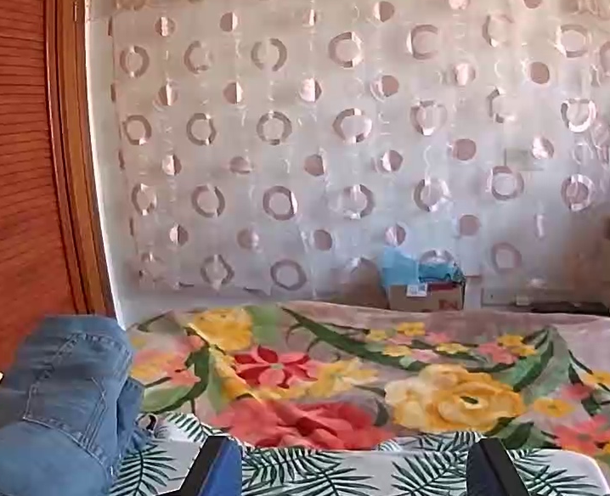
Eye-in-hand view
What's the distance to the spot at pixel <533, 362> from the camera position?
about 1.26 metres
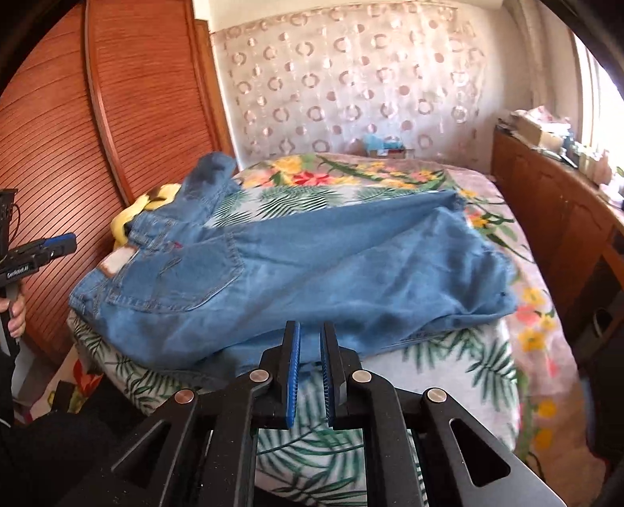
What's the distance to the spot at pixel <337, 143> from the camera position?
about 2.06 metres
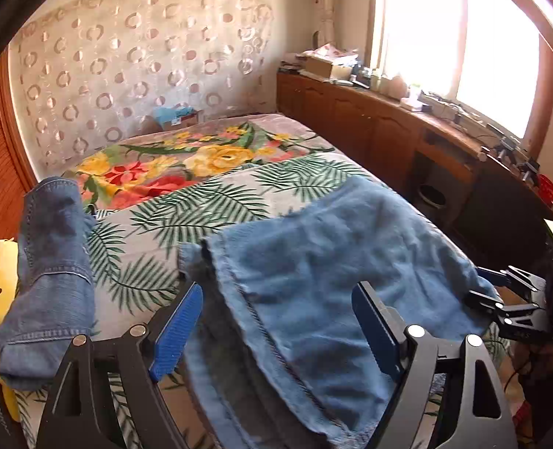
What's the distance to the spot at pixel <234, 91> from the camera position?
about 1.70 metres
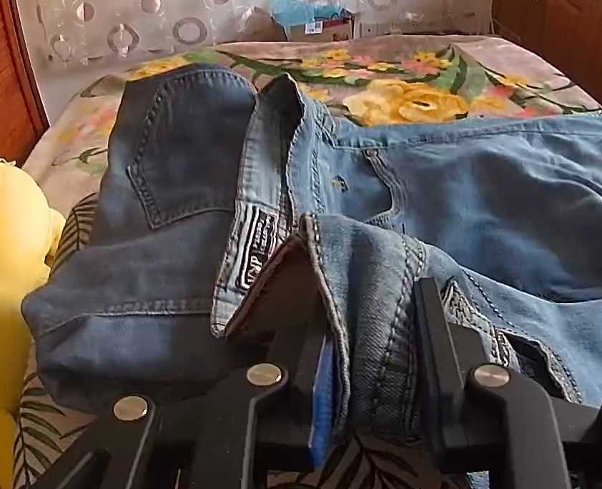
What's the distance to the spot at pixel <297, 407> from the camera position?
about 0.08 metres
